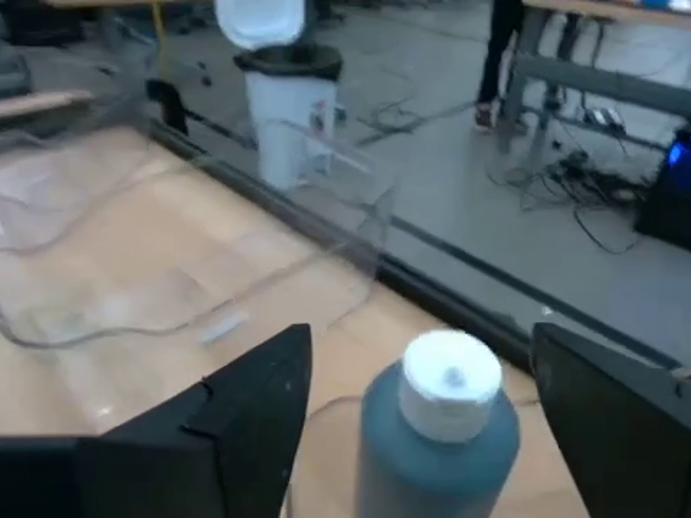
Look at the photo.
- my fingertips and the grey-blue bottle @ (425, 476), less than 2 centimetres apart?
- no
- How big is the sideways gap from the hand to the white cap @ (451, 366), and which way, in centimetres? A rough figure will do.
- right: 1 centimetre
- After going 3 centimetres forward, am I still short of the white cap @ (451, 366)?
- no
